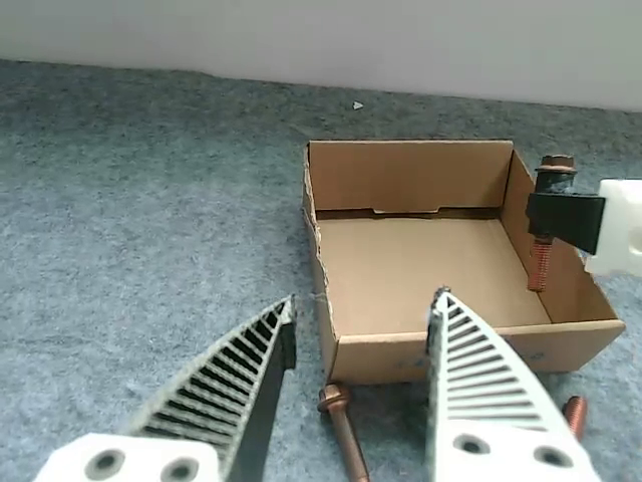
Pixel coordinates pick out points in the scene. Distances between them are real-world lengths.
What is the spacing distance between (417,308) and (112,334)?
181 mm

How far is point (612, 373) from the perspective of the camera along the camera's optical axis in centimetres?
27.0

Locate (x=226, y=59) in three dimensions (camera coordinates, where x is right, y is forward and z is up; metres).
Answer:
(-0.091, 0.438, 0.173)

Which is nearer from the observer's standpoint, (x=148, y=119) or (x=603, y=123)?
(x=148, y=119)

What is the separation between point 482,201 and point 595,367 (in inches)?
5.17

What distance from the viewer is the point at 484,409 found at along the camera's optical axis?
3.60 inches

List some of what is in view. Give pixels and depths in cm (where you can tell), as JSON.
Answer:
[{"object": "held bolt", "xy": [542, 264]}, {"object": "box", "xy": [401, 177], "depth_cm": 32.2}, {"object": "loose bolt", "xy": [343, 431], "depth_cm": 22.4}]

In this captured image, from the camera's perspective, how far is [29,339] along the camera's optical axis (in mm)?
251

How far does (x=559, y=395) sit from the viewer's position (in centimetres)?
25.7

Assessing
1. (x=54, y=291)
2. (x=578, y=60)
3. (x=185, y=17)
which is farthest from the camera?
(x=578, y=60)

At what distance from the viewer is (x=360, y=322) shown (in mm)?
275

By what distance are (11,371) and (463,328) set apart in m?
0.24

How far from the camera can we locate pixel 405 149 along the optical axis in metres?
0.31

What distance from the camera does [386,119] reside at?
16.67 inches

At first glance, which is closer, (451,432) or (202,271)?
(451,432)

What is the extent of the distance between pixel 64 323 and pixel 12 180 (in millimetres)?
139

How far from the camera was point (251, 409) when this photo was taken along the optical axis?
0.297 ft

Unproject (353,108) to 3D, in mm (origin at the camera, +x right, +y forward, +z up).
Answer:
(32, 431, 124)
